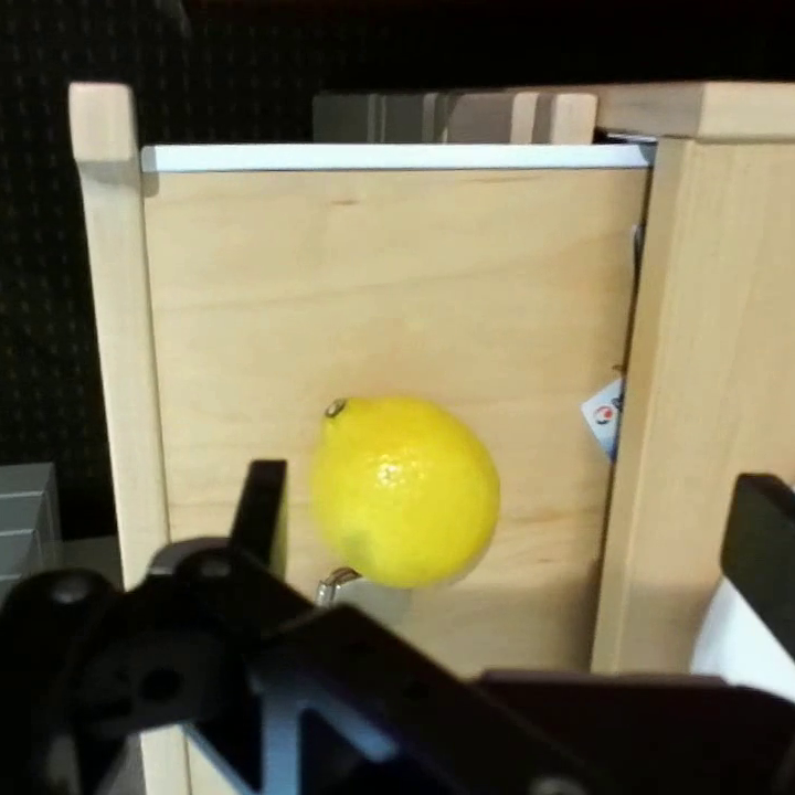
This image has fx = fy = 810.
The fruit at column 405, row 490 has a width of 7.3 cm.
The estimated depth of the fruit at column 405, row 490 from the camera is 29.1 cm.
